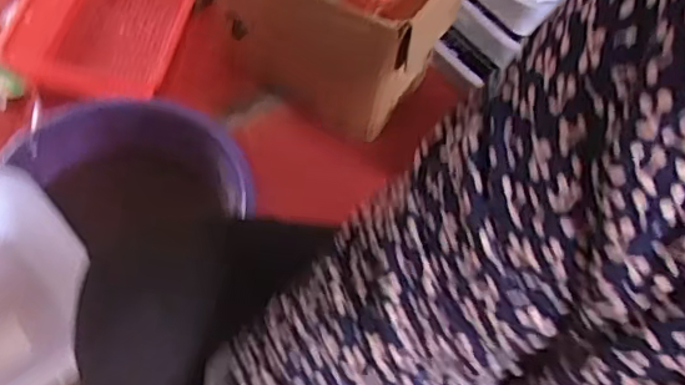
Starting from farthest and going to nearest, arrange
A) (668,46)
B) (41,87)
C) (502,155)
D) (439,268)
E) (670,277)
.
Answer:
(41,87) → (439,268) → (502,155) → (670,277) → (668,46)

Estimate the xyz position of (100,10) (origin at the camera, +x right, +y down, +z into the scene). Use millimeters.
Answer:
(-414, -311, 1135)

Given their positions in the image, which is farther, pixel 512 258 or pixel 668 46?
pixel 512 258

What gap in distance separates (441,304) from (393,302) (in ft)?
0.063

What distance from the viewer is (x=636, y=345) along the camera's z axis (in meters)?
0.212

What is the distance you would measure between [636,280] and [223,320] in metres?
0.197

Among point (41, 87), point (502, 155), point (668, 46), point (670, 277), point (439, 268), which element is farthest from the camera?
point (41, 87)

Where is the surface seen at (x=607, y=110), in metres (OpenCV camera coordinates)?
(0.070, -0.023, 0.192)

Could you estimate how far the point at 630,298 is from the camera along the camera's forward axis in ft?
0.677

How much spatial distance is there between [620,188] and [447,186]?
0.218 ft

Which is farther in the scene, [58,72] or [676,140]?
[58,72]

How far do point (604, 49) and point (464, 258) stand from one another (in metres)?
0.081

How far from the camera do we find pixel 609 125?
0.628 ft

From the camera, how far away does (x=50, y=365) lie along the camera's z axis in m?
0.526

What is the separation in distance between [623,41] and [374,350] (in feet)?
0.482

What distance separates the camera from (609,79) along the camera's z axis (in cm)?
19.0

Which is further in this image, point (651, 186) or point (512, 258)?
point (512, 258)

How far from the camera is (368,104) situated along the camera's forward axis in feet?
3.026

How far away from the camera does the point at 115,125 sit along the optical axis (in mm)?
825

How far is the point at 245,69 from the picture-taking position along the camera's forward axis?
1017 millimetres

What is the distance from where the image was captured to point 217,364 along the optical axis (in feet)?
1.050

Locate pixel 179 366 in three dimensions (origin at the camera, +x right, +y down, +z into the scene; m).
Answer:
(-0.080, 0.085, 0.337)
